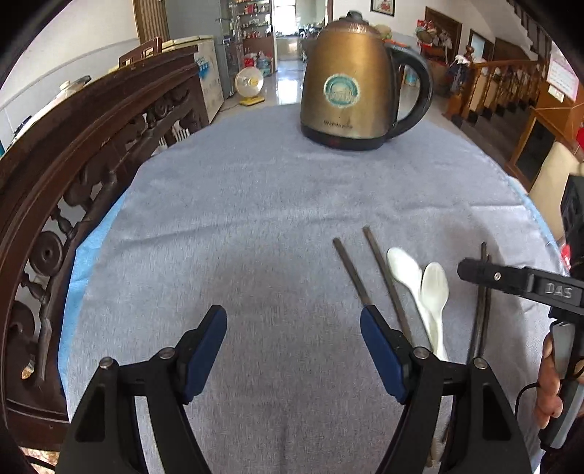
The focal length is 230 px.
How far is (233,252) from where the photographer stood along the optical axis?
0.724ft

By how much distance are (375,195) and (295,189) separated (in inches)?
4.04

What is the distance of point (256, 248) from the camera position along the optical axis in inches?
8.77

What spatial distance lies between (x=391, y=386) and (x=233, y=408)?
13.0 cm

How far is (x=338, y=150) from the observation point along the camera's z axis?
1.070ft

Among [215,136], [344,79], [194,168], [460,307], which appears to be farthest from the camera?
[215,136]

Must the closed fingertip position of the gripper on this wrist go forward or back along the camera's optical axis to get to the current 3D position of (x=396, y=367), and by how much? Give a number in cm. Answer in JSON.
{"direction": "back", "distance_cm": 6.1}

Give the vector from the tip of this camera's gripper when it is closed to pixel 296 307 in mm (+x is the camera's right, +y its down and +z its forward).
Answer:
(4, 14, 58)

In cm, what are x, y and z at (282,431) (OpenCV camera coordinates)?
(-0.7, 13.8, 12.9)

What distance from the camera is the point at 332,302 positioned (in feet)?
0.622

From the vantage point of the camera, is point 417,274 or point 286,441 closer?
point 286,441

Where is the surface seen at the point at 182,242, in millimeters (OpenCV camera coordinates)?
(-122, -9, 229)

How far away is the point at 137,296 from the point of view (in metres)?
0.191

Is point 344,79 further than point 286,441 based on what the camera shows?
Yes

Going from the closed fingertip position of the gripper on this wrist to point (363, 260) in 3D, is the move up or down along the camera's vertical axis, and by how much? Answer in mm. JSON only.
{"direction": "up", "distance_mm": 25}

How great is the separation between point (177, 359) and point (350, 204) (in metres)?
0.236

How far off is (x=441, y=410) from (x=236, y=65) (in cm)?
346.3

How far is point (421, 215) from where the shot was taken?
0.806 feet

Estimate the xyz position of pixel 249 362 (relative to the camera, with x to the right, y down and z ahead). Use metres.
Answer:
(-0.034, 0.090, 0.162)

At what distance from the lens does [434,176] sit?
296mm

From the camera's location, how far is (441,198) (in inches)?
10.47

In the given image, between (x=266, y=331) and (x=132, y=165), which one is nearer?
(x=266, y=331)

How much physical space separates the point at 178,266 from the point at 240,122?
0.339 metres

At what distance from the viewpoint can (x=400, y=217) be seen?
24.4 centimetres

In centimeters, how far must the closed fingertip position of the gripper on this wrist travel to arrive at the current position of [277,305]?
6.2

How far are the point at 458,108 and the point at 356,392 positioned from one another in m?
3.395

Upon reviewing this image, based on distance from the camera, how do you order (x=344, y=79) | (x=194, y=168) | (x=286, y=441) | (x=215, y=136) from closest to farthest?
(x=286, y=441) → (x=344, y=79) → (x=194, y=168) → (x=215, y=136)
